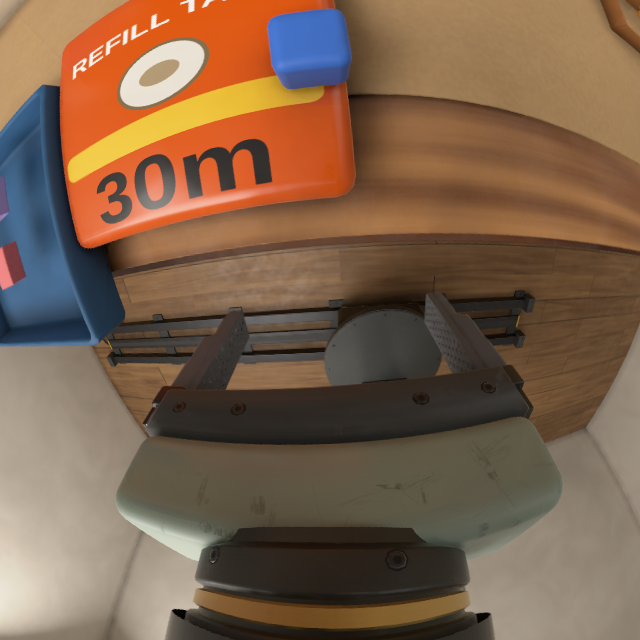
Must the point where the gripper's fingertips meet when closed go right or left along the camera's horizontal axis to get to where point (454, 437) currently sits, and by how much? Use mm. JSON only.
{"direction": "right", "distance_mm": 22}

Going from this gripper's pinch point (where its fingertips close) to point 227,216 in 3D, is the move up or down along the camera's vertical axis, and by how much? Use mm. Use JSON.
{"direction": "up", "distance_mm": 72}

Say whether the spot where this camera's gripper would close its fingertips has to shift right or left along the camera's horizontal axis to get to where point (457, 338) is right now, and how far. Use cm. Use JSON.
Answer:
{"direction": "right", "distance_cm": 5.2}

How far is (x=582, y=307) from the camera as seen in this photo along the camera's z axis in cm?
100.0

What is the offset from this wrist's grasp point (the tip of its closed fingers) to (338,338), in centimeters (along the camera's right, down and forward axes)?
(5.0, 6.1, 70.2)

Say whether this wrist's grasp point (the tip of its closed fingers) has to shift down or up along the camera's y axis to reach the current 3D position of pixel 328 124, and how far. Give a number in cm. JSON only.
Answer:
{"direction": "up", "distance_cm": 10.0}

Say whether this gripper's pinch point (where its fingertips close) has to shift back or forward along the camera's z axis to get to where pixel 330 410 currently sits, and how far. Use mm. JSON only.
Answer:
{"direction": "back", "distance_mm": 95}

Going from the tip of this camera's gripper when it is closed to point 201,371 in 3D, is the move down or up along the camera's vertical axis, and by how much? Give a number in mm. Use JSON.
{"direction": "down", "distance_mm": 25}

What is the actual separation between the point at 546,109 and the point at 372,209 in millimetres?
177

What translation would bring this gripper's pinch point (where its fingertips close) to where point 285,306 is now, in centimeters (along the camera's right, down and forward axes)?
(-14.7, -5.1, 92.4)

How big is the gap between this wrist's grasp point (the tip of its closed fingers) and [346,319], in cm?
70.8

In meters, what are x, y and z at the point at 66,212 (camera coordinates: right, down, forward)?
(-0.201, -0.085, 0.139)

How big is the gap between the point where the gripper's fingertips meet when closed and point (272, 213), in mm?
84

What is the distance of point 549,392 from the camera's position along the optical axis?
1295 millimetres

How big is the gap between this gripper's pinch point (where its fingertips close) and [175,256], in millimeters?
138

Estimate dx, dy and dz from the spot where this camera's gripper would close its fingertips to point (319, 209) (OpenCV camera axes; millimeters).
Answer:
(-9, -73, 13)

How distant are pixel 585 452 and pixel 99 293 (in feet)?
9.644

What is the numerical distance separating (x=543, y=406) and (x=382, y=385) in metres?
2.053

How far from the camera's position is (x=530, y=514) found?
0.112 ft

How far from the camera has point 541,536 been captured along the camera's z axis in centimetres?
95.8
